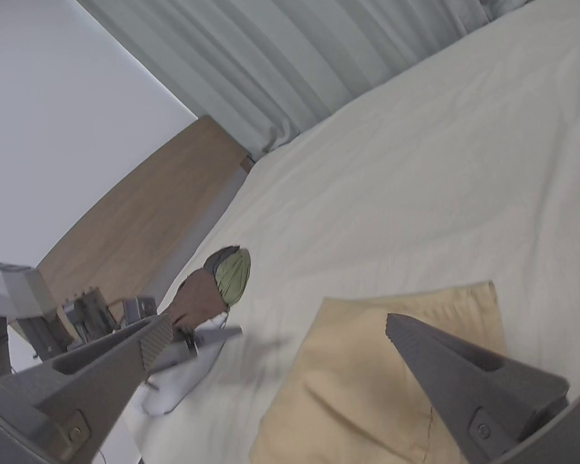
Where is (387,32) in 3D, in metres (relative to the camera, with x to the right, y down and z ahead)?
(0.432, -0.824, 0.734)

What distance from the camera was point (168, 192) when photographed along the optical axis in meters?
1.07

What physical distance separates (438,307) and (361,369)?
0.335 feet

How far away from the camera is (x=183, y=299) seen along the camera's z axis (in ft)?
2.03

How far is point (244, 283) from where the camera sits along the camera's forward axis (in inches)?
22.50

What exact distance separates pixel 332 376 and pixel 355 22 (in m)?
1.19

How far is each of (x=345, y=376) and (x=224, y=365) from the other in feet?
0.93

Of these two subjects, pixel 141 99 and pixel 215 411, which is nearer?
pixel 215 411

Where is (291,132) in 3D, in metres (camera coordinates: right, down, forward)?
(0.014, -0.582, 1.292)

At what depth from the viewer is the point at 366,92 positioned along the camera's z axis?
96.0cm

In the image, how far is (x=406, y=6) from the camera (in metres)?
0.64

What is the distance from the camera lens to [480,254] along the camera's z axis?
227mm

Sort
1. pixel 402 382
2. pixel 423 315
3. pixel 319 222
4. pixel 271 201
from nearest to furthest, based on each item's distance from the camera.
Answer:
1. pixel 402 382
2. pixel 423 315
3. pixel 319 222
4. pixel 271 201

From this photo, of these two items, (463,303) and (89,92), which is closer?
(463,303)

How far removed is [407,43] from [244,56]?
0.80 meters

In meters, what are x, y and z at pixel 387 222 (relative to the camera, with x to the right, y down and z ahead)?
(0.161, -0.013, 0.376)

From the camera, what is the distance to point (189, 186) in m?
1.16

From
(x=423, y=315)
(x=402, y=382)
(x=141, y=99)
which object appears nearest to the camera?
(x=402, y=382)

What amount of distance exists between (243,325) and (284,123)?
3.772ft

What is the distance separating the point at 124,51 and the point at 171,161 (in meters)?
0.92

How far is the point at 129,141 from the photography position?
1023 millimetres

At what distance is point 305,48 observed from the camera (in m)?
0.90

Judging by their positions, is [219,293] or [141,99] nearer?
[219,293]
